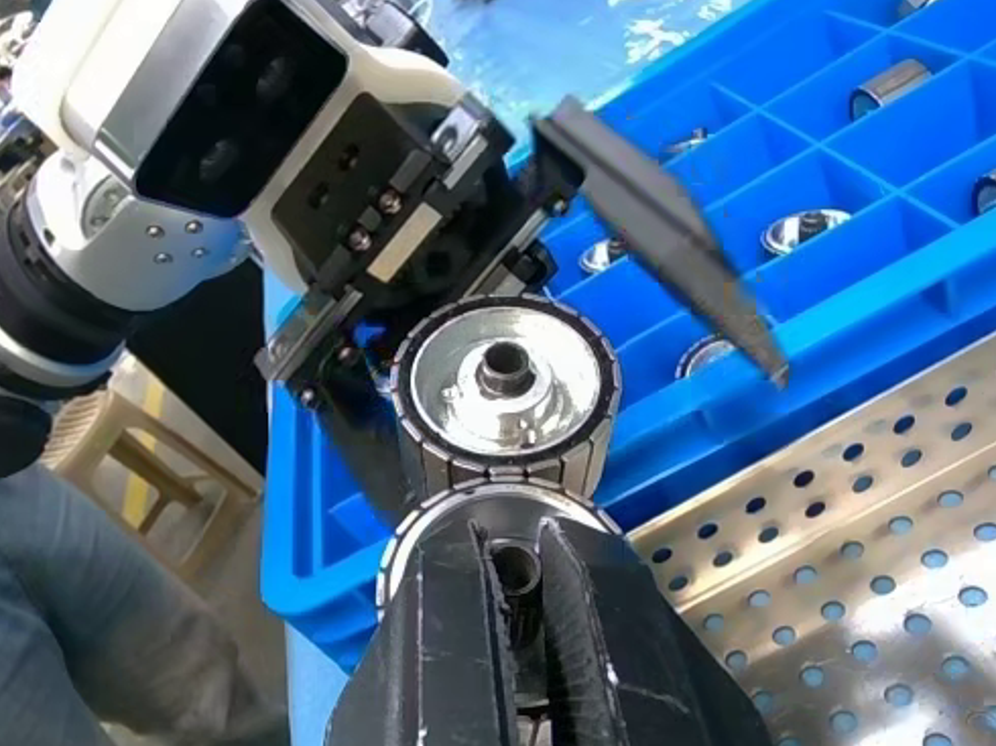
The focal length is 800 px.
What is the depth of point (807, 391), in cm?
22.1
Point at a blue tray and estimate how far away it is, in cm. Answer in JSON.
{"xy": [915, 275], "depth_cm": 20.6}
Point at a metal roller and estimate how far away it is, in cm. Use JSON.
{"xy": [505, 381], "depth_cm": 11.1}
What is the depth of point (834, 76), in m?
0.325
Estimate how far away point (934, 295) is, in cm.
21.0
